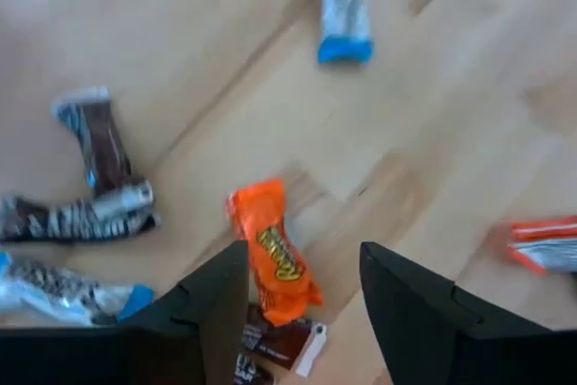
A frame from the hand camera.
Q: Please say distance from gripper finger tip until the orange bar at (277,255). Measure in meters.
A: 0.080m.
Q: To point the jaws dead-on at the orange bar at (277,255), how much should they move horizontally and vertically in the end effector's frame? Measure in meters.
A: Left 0.009m / down 0.039m.
